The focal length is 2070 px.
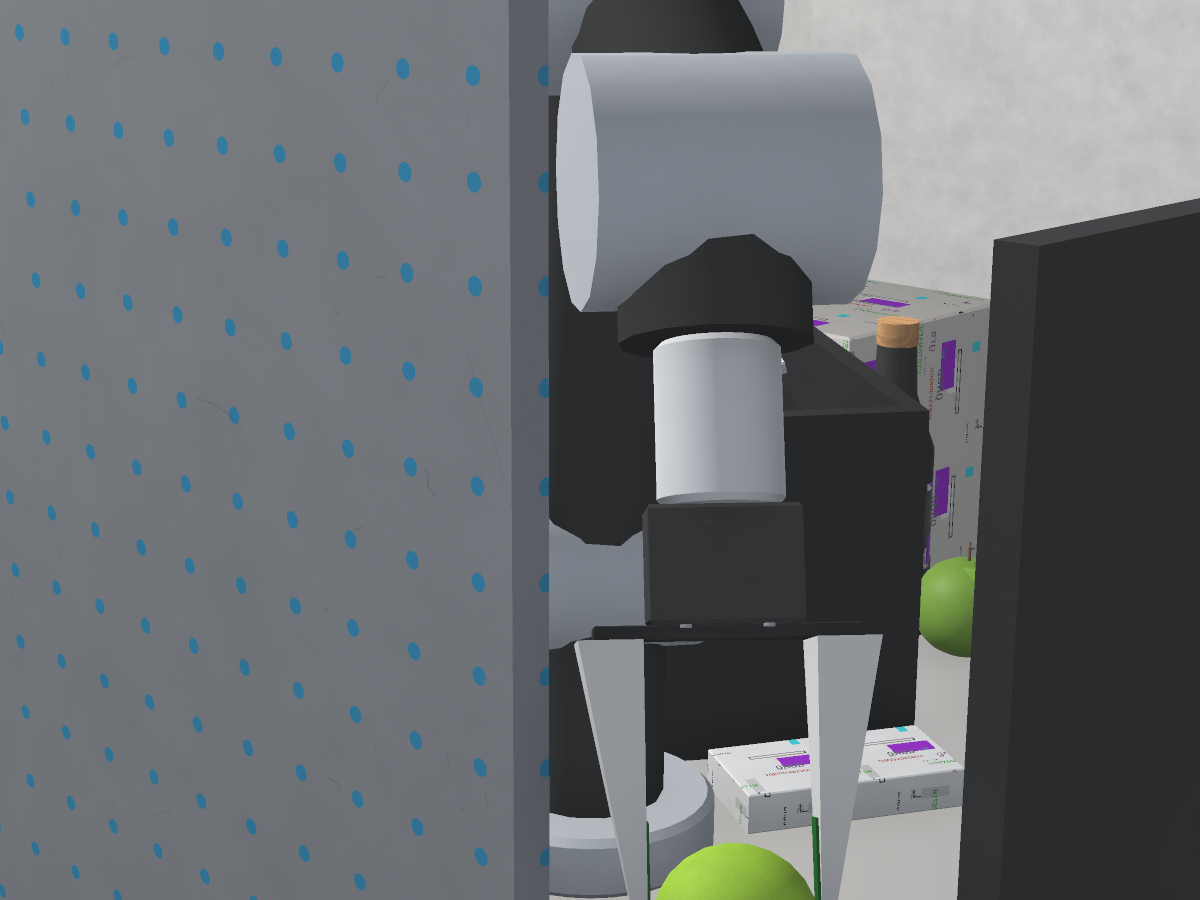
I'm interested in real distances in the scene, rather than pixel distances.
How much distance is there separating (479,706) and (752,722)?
1.620 ft

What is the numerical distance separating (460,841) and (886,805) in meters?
0.43

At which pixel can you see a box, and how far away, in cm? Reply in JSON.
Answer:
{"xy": [884, 786], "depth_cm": 121.3}

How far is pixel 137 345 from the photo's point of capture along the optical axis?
95.4 centimetres

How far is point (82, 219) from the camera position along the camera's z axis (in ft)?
3.17

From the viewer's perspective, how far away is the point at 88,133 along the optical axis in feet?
3.12

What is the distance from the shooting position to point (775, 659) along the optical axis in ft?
4.23

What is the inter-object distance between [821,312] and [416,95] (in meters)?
2.21

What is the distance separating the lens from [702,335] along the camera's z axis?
84.1 cm

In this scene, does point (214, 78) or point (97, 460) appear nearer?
point (214, 78)

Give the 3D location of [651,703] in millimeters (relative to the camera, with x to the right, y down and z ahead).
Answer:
(28, 139, 1135)

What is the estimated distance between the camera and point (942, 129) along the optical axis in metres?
3.96

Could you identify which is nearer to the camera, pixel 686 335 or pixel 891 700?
pixel 686 335

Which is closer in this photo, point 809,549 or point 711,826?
point 711,826

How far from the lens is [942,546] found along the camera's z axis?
3.05 m

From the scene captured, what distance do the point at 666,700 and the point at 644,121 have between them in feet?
1.79

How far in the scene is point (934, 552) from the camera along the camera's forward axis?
303.9 cm

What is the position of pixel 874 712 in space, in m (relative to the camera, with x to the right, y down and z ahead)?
(0.174, 0.166, 1.310)
